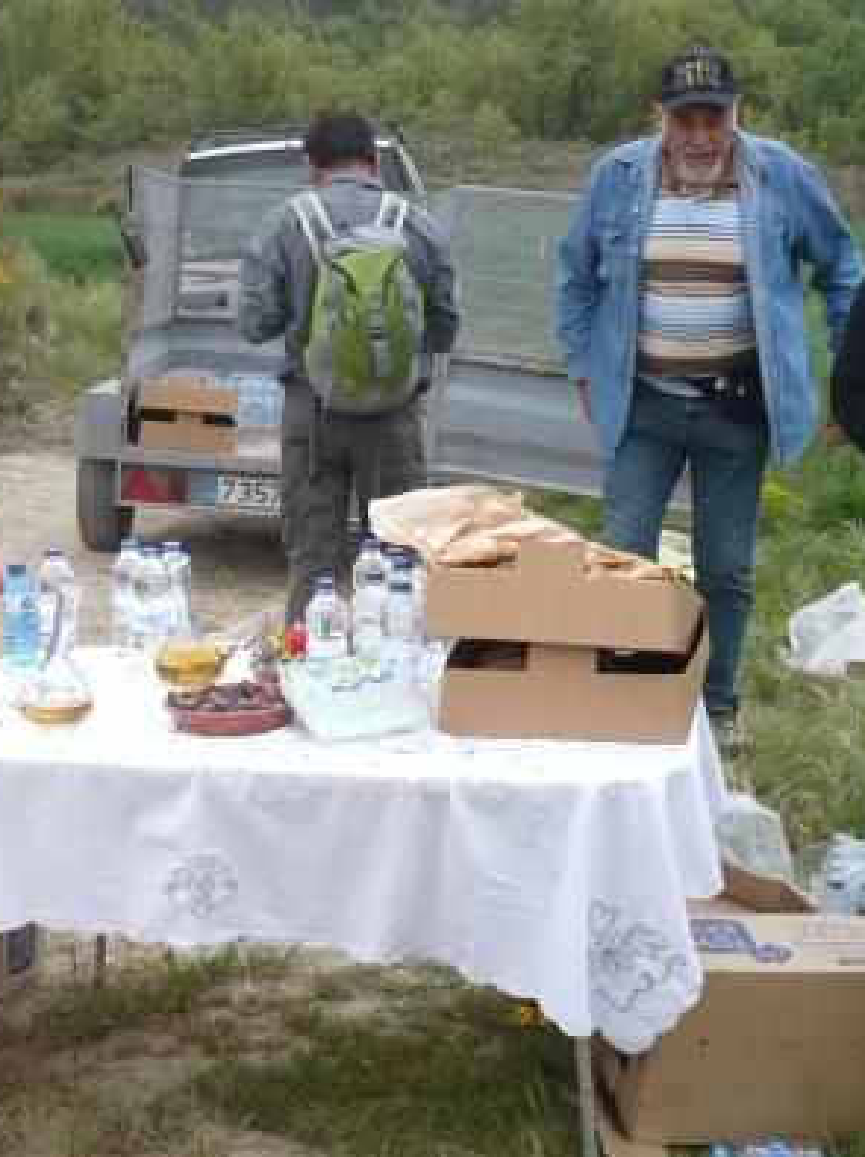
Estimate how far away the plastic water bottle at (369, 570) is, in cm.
362.7
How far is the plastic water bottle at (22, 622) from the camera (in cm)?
372.7
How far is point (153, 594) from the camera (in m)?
3.829
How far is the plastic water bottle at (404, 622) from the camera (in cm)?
352.6
